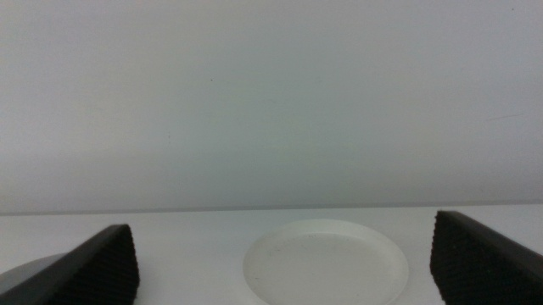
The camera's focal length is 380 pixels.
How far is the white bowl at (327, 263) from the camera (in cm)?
45.9
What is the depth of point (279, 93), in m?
0.609
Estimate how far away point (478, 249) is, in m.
0.095
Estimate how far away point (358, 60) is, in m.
0.586
